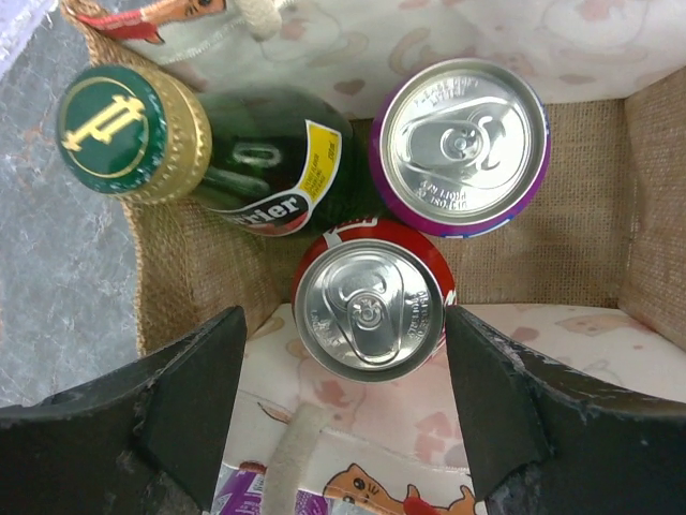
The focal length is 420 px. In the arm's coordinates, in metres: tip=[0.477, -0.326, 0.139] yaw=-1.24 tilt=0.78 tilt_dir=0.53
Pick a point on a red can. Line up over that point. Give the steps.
Red can: pixel (372, 283)
Where the gripper would land: (342, 310)
Error right in the picture ≈ 0.011 m
Error up in the picture ≈ 0.010 m
Picture right, in the arm's axes = (cos(yaw), sin(yaw)) = (cos(-1.24), sin(-1.24)) = (0.325, -0.946)
Picture up, in the arm's axes = (-sin(yaw), cos(yaw)) = (0.946, 0.325)
Move = error right · picture right + error up · picture up = 0.011 · (0.325, -0.946) + 0.010 · (0.946, 0.325) = (0.013, -0.007) m
New position = tip + move = (0.477, -0.326) + (0.013, -0.007) = (0.490, -0.333) m
Length of the move = √(0.013² + (-0.007)²) = 0.015 m
Lined up before moving (within 0.02 m)? 0.015 < 0.02, so yes
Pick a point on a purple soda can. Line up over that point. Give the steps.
Purple soda can: pixel (461, 138)
Where the gripper would land: (342, 310)
Error right in the picture ≈ 0.039 m
Error up in the picture ≈ 0.059 m
Picture right, in the arm's axes = (cos(yaw), sin(yaw)) = (cos(-1.24), sin(-1.24)) = (0.325, -0.946)
Picture up, in the arm's axes = (-sin(yaw), cos(yaw)) = (0.946, 0.325)
Move = error right · picture right + error up · picture up = 0.039 · (0.325, -0.946) + 0.059 · (0.946, 0.325) = (0.068, -0.018) m
New position = tip + move = (0.477, -0.326) + (0.068, -0.018) = (0.545, -0.344) m
Length of the move = √(0.068² + (-0.018)²) = 0.070 m
Lined up before moving (within 0.02 m)? 0.070 ≥ 0.02, so no
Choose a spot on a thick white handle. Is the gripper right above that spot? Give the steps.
Thick white handle: pixel (261, 15)
Where the gripper would land: (342, 310)
Error right in the picture ≈ -0.020 m
Error up in the picture ≈ 0.093 m
Picture right, in the arm's axes = (cos(yaw), sin(yaw)) = (cos(-1.24), sin(-1.24)) = (0.325, -0.946)
Picture up, in the arm's axes = (-sin(yaw), cos(yaw)) = (0.946, 0.325)
Move = error right · picture right + error up · picture up = -0.020 · (0.325, -0.946) + 0.093 · (0.946, 0.325) = (0.081, 0.049) m
New position = tip + move = (0.477, -0.326) + (0.081, 0.049) = (0.558, -0.277) m
Length of the move = √(0.081² + 0.049²) = 0.095 m
Lined up (within 0.02 m)? 0.095 ≥ 0.02, so no
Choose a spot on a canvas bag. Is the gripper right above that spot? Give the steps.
Canvas bag: pixel (601, 244)
Where the gripper would land: (342, 310)
Error right in the picture ≈ 0.128 m
Error up in the picture ≈ 0.015 m
Picture right, in the arm's axes = (cos(yaw), sin(yaw)) = (cos(-1.24), sin(-1.24)) = (0.325, -0.946)
Picture up, in the arm's axes = (-sin(yaw), cos(yaw)) = (0.946, 0.325)
Move = error right · picture right + error up · picture up = 0.128 · (0.325, -0.946) + 0.015 · (0.946, 0.325) = (0.056, -0.116) m
New position = tip + move = (0.477, -0.326) + (0.056, -0.116) = (0.533, -0.442) m
Length of the move = √(0.056² + (-0.116)²) = 0.129 m
Lined up (within 0.02 m)? 0.129 ≥ 0.02, so no
